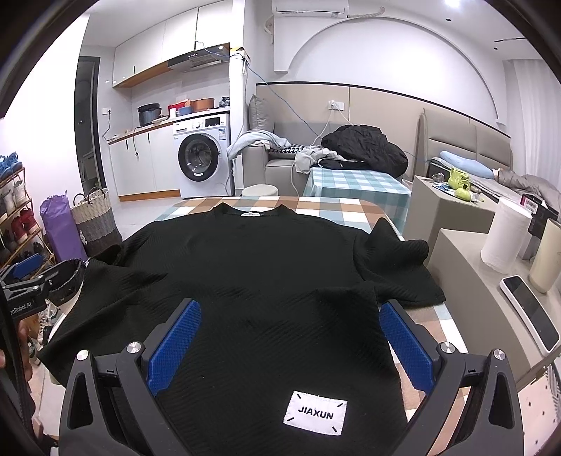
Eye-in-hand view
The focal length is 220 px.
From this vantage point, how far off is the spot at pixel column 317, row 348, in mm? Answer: about 226 mm
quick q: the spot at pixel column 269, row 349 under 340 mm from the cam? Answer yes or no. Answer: yes
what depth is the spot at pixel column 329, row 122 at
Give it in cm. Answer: about 220.9 cm
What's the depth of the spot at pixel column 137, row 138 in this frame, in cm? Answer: about 195.9 cm
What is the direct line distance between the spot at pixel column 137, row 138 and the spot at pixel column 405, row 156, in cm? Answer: about 297.8 cm
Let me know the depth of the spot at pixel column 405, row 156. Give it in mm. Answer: about 1489 mm
